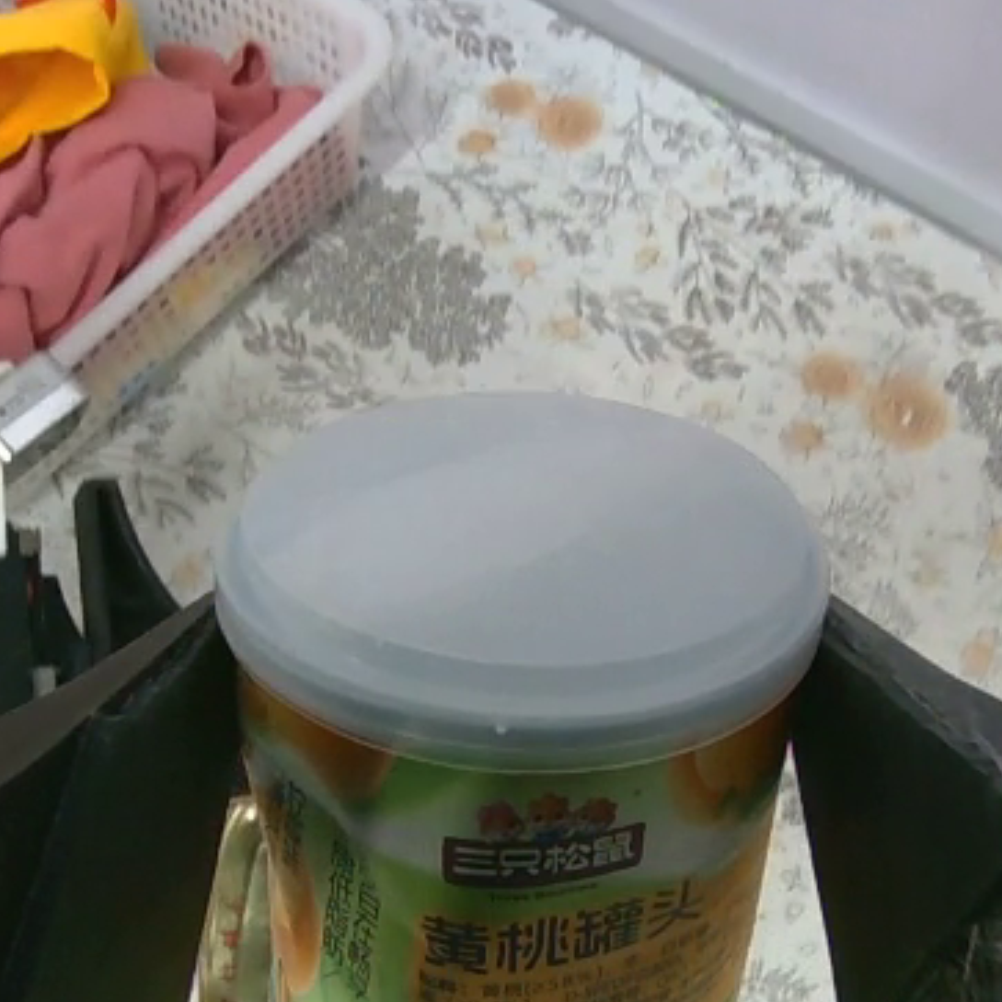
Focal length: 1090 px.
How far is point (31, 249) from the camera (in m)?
0.457
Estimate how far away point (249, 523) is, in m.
0.125
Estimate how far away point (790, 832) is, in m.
0.471
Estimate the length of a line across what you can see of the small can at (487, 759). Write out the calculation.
Real size ~ 6.0 cm
Opposite edges: (247, 759), (782, 759)
Size in the image = 782 - 247 = 535 px
